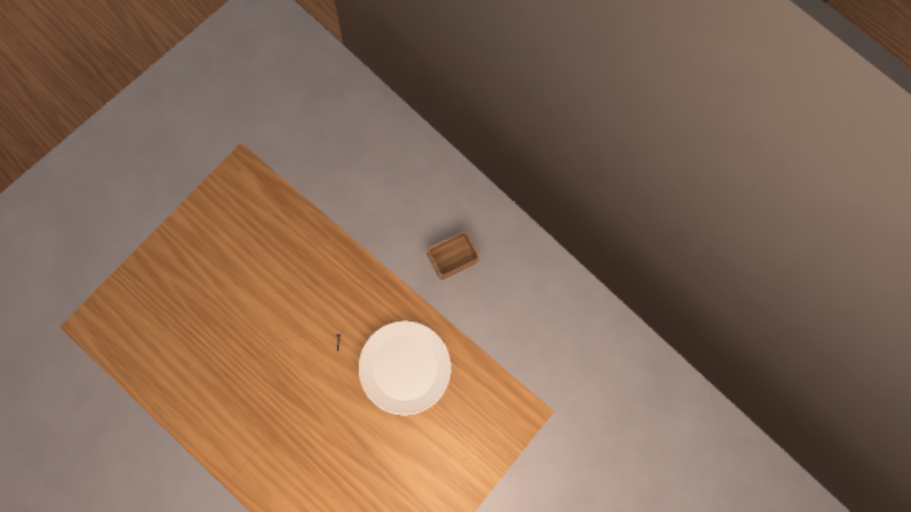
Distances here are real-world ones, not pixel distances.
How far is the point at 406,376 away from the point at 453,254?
8.2 inches.

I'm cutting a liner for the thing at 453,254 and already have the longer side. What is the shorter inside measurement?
1.8 inches.

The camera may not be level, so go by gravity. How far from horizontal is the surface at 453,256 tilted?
0°.

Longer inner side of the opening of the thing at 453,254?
2.5 inches.

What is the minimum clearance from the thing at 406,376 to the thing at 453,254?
3.1 inches.

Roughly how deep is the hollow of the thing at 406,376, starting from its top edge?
0.5 inches.

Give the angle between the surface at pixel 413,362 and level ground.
0°.

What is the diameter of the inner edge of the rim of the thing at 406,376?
5.5 inches.

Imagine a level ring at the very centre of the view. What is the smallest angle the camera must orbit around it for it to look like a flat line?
78°.

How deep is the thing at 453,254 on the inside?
0.9 inches.

